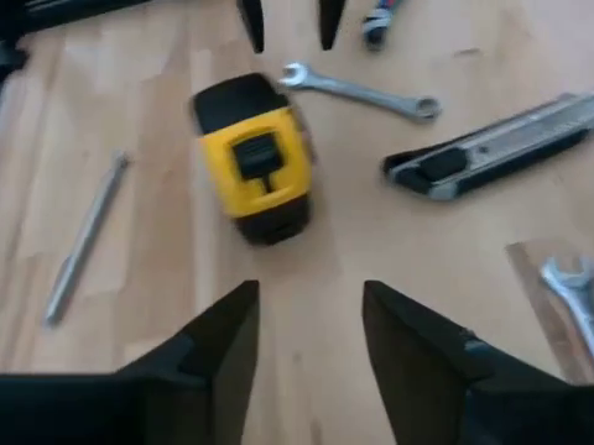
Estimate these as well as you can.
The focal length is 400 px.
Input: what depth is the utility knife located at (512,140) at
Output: The depth is 23.9 cm.
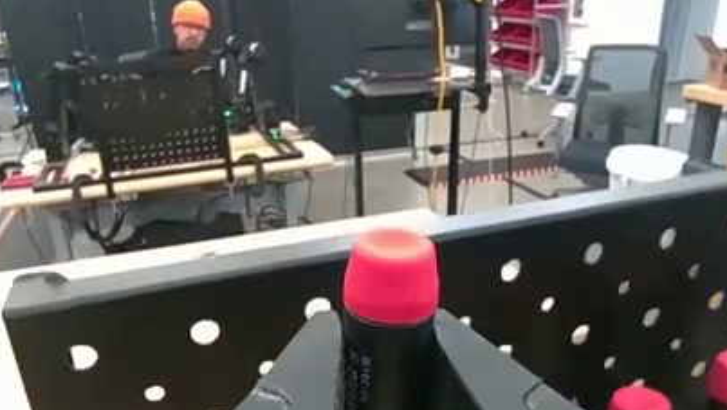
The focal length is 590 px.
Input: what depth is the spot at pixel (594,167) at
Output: The depth is 334.5 cm.
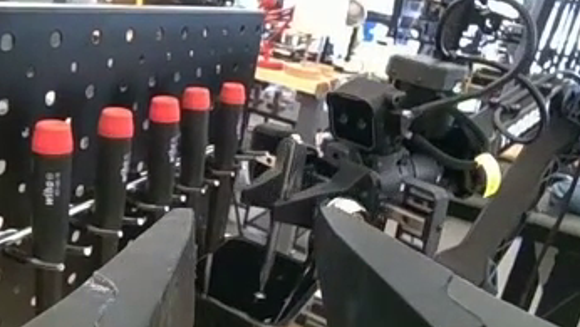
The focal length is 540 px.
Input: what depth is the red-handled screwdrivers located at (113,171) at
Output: The depth is 21.7 cm.
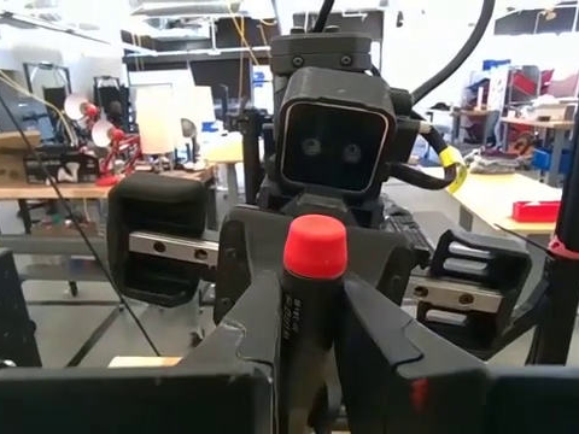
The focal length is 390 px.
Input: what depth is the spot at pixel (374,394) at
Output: The depth is 7.1 cm.
